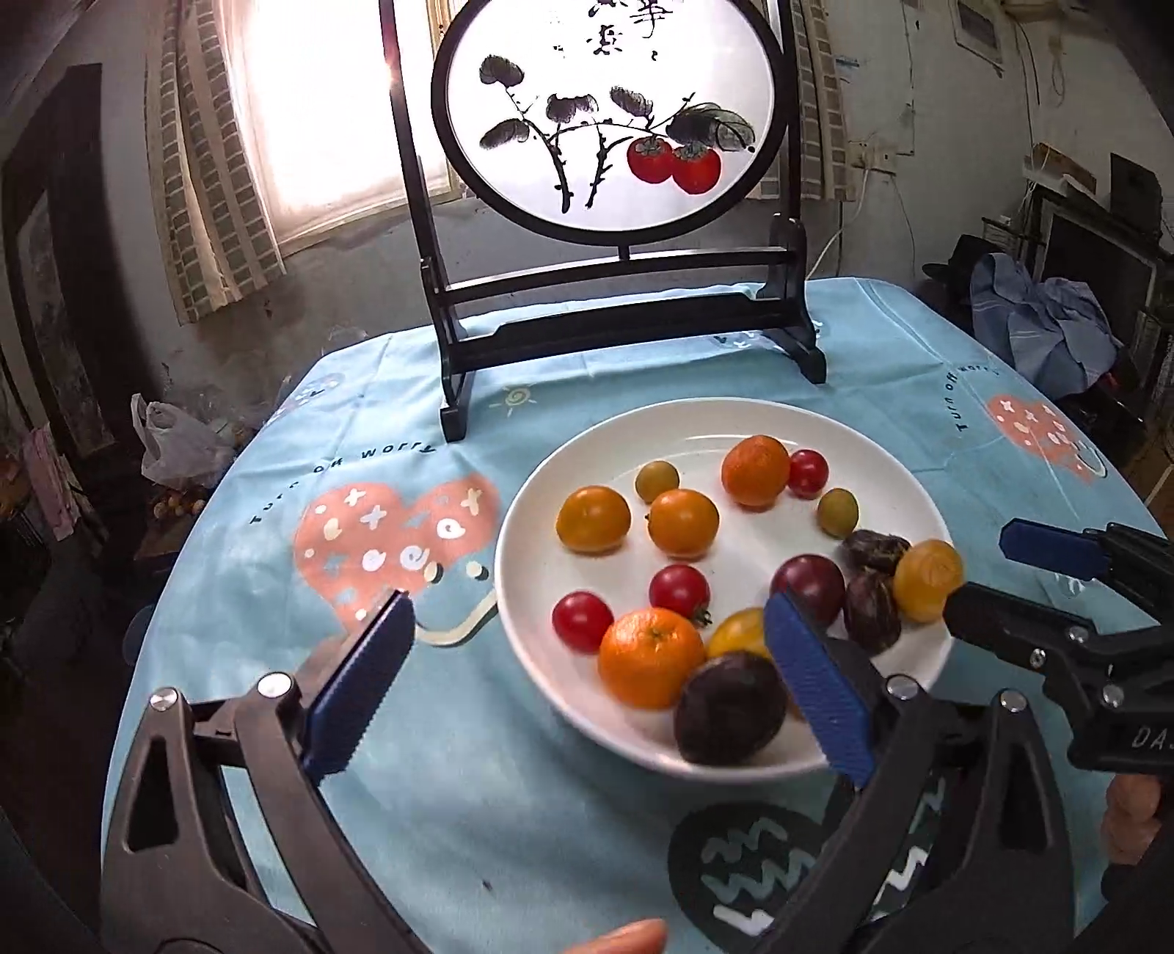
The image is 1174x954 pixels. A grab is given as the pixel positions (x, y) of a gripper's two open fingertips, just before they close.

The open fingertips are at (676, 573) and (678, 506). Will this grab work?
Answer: Yes

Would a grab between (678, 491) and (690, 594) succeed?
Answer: No

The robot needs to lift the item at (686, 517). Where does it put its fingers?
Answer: [[637, 540], [726, 536]]

